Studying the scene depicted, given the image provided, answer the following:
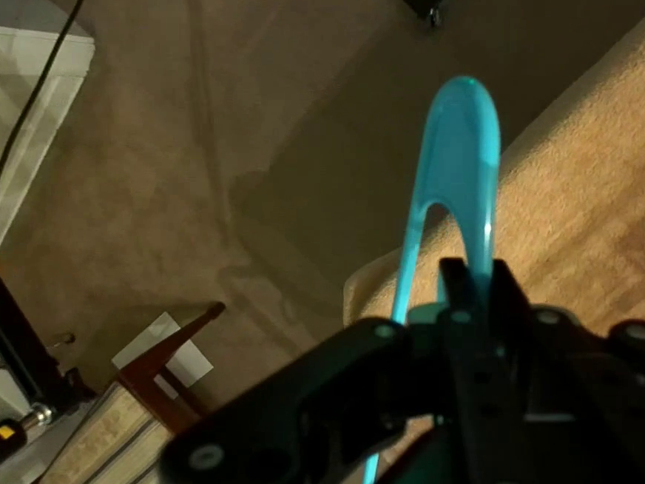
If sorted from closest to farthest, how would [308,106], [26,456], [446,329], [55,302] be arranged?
[446,329], [308,106], [26,456], [55,302]

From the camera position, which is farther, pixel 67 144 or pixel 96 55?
pixel 67 144

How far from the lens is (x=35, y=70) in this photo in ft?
4.566

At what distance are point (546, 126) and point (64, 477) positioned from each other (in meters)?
1.322

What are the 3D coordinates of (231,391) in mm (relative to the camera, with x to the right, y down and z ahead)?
(-267, 445, 1652)

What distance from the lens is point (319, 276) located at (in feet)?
4.788

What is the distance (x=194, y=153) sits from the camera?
148.7 cm

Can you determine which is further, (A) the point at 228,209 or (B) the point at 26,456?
(B) the point at 26,456

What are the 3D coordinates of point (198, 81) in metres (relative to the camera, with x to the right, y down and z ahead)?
(-0.315, -0.412, 1.426)

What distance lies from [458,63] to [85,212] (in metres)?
1.138

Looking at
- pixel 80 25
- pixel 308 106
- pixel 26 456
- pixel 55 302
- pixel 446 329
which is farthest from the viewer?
pixel 55 302

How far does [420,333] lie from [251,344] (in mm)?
1500

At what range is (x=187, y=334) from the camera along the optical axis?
4.667ft

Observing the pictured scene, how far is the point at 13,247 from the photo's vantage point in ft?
5.840

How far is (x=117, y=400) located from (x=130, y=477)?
0.614 ft

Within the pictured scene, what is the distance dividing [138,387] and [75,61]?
0.858 meters

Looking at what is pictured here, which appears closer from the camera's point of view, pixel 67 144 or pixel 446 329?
pixel 446 329

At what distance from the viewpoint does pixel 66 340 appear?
179.5 centimetres

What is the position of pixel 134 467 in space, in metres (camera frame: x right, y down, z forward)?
(-0.406, 0.492, 1.230)

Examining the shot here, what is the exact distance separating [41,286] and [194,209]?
0.625 meters

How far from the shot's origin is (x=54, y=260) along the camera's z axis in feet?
5.714

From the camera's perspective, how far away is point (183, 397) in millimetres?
1632

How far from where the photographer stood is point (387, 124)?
50.92 inches
